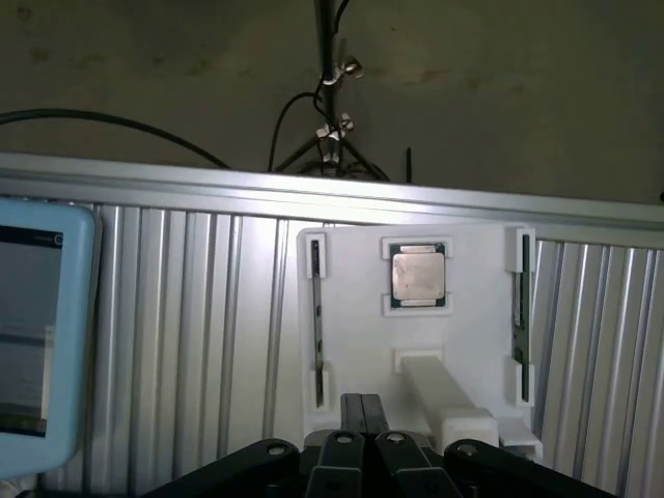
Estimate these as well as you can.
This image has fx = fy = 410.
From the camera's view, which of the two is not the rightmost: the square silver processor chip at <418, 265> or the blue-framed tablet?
The blue-framed tablet
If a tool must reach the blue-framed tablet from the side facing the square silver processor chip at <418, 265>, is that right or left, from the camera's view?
Right
